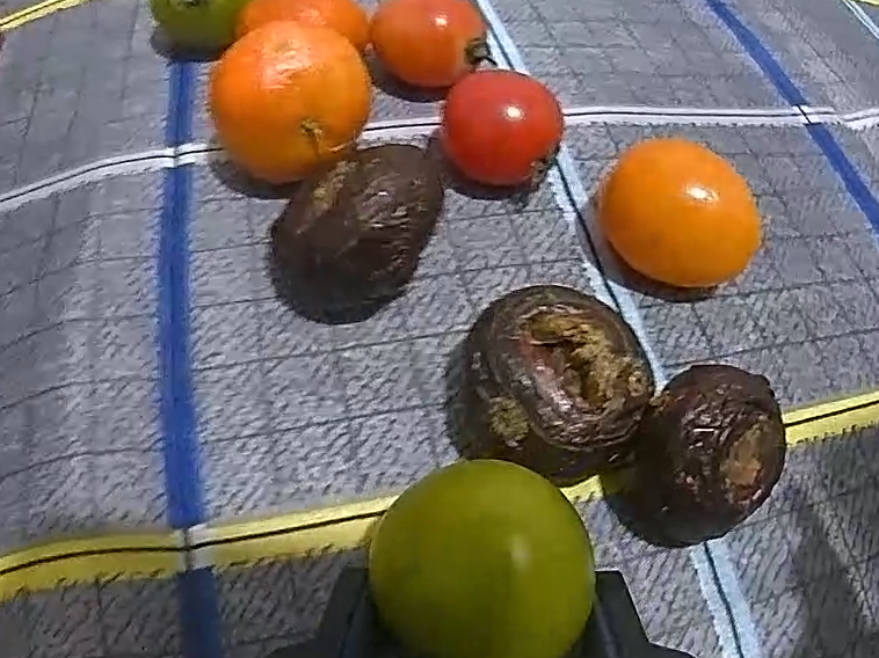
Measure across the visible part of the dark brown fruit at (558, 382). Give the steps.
Actual span ≈ 3.6 cm
Opposite edges: (464, 349), (643, 412)
Apparent span = √((643 − 464)² + (412 − 349)²) = 190 px
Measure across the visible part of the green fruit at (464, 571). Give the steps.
Actual span ≈ 3.5 cm
Opposite edges: (369, 571), (594, 571)
Apparent span = 594 − 369 = 225 px
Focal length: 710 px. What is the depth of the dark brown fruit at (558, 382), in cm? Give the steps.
Distance = focal length × actual span / apparent span = 710 × 3.6 / 190 = 13.5 cm
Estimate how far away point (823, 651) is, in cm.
13.4
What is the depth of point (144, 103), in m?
0.184
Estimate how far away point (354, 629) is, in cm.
9.7
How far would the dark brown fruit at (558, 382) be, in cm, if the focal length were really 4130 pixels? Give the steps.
Distance = focal length × actual span / apparent span = 4130 × 3.6 / 190 = 78.3 cm
